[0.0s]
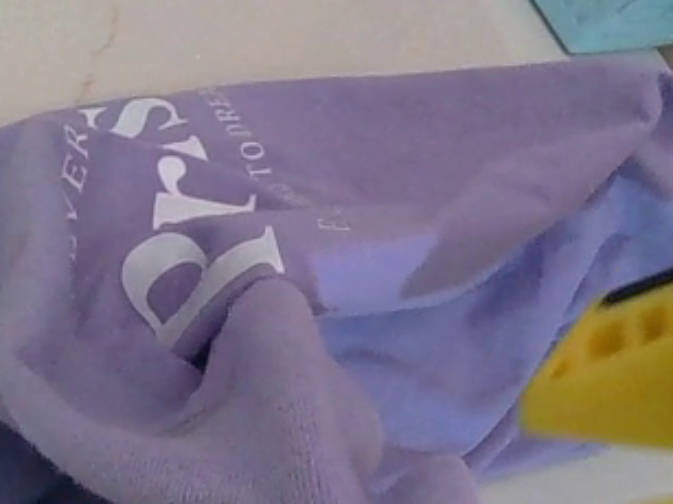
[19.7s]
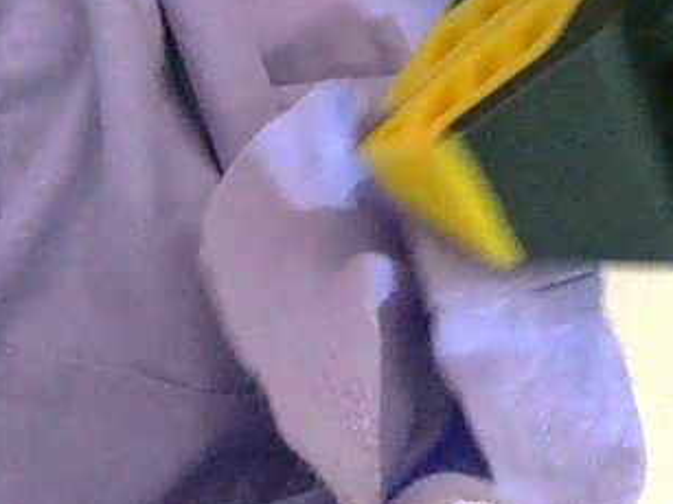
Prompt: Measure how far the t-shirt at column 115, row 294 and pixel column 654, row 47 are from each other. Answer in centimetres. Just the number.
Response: 12.0

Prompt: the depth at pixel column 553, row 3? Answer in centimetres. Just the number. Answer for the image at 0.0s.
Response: 58.7

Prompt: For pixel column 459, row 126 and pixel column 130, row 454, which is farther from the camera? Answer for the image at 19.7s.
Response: pixel column 130, row 454

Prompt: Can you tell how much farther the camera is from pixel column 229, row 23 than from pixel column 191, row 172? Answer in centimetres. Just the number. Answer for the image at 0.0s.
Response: 12.9

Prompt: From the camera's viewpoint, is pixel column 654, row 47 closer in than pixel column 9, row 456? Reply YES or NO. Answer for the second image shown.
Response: YES

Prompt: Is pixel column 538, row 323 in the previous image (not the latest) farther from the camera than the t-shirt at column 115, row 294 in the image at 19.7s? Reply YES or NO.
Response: YES

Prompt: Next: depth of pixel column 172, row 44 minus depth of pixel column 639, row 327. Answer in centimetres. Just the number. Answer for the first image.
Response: 16.0

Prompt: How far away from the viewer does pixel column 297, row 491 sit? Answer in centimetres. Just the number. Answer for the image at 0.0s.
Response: 8.7

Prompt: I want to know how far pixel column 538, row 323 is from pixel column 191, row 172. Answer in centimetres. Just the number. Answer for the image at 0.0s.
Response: 12.9

